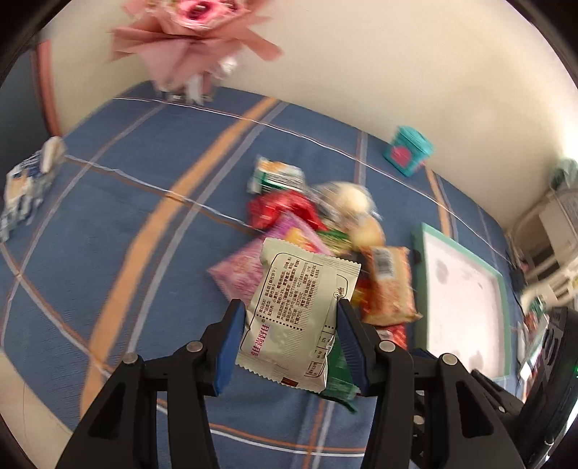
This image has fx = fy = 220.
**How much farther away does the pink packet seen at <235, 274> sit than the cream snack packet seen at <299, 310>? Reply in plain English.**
From the camera, the pink packet seen at <235, 274> is more distant than the cream snack packet seen at <299, 310> by 7.7 cm.

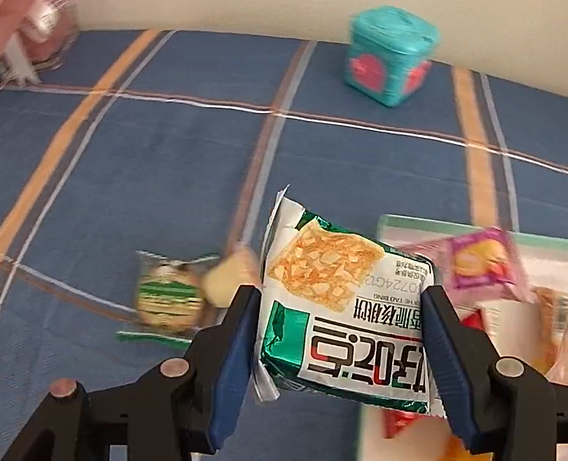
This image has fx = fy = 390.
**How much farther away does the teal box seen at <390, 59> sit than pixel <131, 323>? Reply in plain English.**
From the camera, the teal box seen at <390, 59> is more distant than pixel <131, 323> by 7.5 cm.

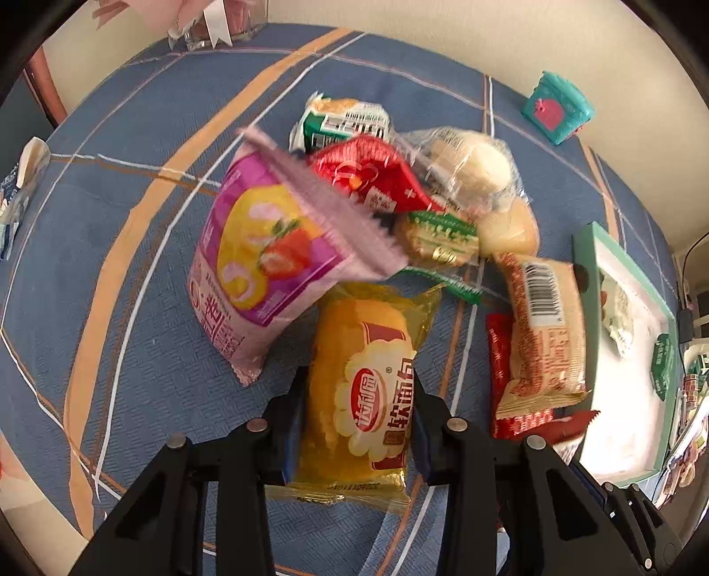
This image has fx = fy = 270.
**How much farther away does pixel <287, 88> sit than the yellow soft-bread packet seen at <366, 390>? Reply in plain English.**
From the camera, pixel <287, 88> is more distant than the yellow soft-bread packet seen at <366, 390> by 10.6 cm.

